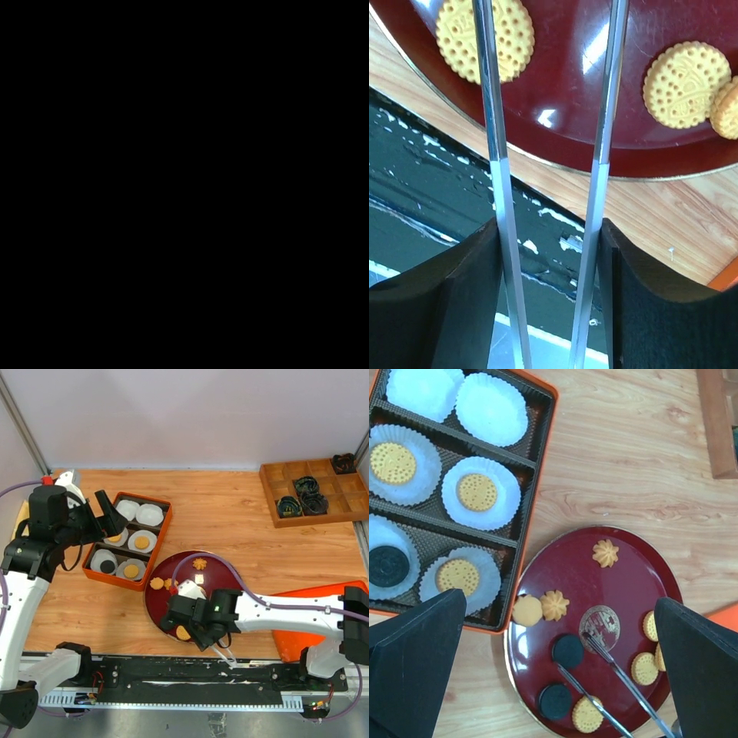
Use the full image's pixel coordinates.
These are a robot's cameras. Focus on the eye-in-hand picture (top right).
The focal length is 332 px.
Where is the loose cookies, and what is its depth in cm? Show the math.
Pixel: (687, 84)
Edge pixels: (651, 64), (713, 101)
Size in pixels = sqrt((713 - 651)^2 + (101 - 64)^2) = 72 px
Physical size ≈ 4.2 cm
Depth = focal length * physical size / size in pixels = 332 * 4.2 / 72 = 19.4 cm
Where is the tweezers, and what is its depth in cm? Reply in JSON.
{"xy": [491, 115], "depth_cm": 11.4}
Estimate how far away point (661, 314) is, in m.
0.052
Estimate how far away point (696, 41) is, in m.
0.177
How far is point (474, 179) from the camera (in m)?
0.223
